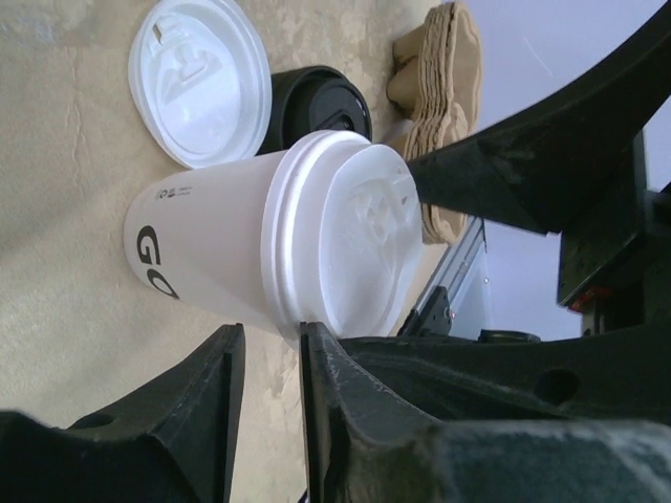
Do you know how wide the white-lidded paper cup near (273, 238) is?
6.2 centimetres
What length does the white-lidded paper cup near (273, 238) have?
13.5 centimetres
I'd like the distance from the camera to the white lid near (199, 65).
24.0 centimetres
Measure the straight-line distance from the white-lidded paper cup near (273, 238) to the black lid near (319, 104).
15.8 centimetres
